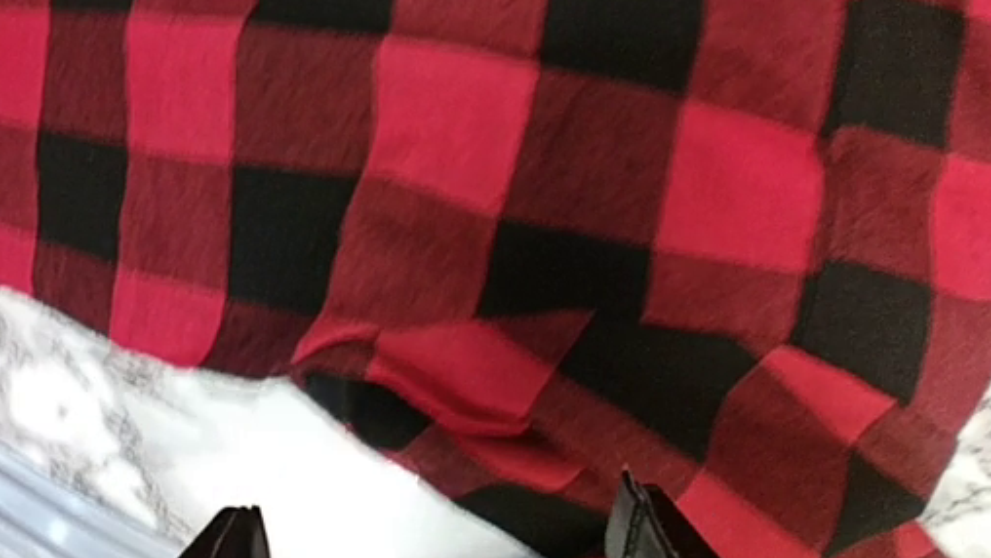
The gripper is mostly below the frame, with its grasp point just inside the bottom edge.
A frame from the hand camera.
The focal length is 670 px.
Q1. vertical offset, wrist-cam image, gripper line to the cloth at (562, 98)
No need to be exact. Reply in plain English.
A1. Move 4 cm up.

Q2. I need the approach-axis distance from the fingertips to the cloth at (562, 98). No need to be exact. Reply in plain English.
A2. I'd say 10 cm.

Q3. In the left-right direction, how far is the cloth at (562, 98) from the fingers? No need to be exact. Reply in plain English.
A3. Roughly 4 cm to the right for the cloth at (562, 98).

